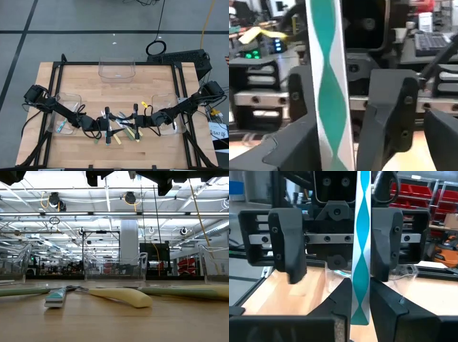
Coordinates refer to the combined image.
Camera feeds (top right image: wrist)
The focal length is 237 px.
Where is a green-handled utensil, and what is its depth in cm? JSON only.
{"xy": [329, 93], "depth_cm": 7.6}
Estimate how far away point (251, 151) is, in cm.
6.5
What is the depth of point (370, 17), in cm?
16.3
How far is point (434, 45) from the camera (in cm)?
114.0
